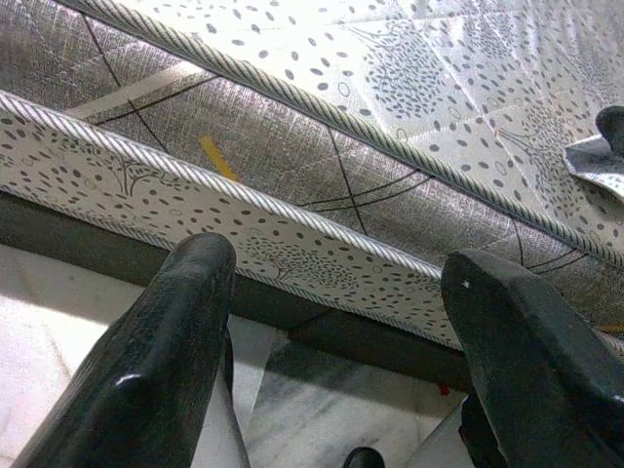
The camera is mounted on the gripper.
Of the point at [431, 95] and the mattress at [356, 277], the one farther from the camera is the mattress at [356, 277].
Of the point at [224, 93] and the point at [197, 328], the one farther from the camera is the point at [224, 93].
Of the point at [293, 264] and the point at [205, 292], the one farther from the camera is the point at [293, 264].
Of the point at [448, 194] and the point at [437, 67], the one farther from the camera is the point at [437, 67].
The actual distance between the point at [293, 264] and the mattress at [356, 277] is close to two inches.
